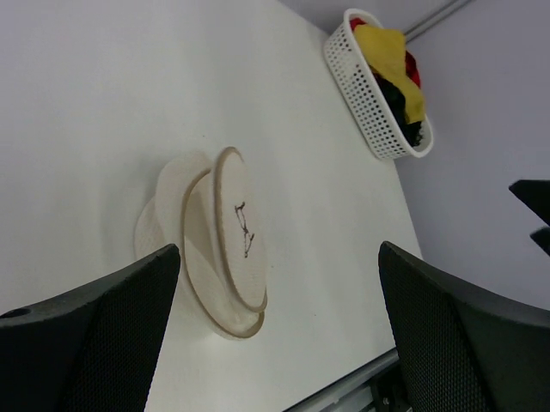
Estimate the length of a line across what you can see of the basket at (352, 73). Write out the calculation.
Actual size: about 30.7 cm
Edge pixels: (343, 21), (408, 155)
Size in pixels = sqrt((408 - 343)^2 + (155 - 21)^2) = 149 px
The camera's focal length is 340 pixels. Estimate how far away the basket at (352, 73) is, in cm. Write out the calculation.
Distance from the camera = focal length * actual size / size in pixels = 340 * 30.7 / 149 = 70.1 cm
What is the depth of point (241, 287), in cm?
29.2
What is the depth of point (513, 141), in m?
0.725
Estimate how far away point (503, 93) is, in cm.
74.1
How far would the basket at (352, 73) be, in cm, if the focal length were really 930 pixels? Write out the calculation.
Distance from the camera = focal length * actual size / size in pixels = 930 * 30.7 / 149 = 191.6 cm
